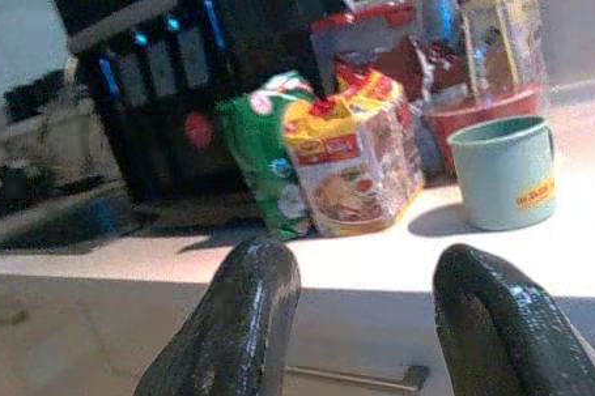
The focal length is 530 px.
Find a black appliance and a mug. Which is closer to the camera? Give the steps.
Black appliance: at (186, 3), depth ≈ 58.8 cm
Mug: at (504, 157), depth ≈ 41.6 cm
Compare the depths: 41.6 < 58.8
Closer to the camera: mug
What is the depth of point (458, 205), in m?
0.524
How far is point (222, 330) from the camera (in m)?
0.070
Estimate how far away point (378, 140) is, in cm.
49.8
